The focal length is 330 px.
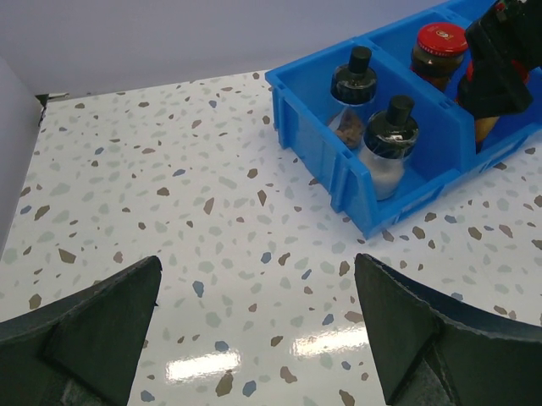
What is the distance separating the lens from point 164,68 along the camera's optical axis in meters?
0.62

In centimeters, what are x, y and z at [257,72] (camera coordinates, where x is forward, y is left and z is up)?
(61.5, 3.6, 25.0)

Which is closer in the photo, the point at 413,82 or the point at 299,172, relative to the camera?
the point at 413,82

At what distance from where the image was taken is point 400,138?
0.36m

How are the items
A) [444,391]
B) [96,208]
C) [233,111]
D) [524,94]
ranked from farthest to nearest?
[233,111], [96,208], [524,94], [444,391]

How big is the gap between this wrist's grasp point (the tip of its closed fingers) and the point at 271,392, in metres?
0.25

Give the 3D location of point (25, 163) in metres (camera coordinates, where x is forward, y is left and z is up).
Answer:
(0.557, 0.428, 0.072)

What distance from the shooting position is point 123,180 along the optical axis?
0.49m

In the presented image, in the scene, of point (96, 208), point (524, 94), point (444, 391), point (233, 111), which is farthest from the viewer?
point (233, 111)

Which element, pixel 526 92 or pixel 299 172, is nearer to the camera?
pixel 526 92

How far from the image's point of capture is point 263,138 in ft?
1.71

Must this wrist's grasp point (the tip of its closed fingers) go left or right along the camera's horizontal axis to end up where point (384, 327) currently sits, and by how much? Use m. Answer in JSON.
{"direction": "right", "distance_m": 0.044}

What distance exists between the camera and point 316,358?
347 mm

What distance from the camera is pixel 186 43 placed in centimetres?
58.5

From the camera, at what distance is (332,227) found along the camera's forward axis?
431mm

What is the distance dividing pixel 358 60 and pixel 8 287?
511 millimetres

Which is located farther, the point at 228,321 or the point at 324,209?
the point at 324,209

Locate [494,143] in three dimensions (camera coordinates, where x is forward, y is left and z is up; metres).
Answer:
(0.491, -0.327, 0.094)

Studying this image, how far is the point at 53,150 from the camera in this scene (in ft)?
1.73

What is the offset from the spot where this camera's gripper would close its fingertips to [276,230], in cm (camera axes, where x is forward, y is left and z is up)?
(28.4, -0.8, -0.8)

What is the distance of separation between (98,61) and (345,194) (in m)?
0.51

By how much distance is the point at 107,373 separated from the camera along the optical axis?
9.8cm

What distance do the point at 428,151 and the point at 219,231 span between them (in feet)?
0.96

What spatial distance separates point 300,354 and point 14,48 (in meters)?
0.65

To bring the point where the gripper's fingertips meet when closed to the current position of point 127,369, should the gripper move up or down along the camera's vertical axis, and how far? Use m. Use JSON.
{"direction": "down", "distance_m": 0.032}

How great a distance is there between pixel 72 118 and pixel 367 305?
2.021ft

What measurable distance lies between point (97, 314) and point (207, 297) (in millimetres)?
305
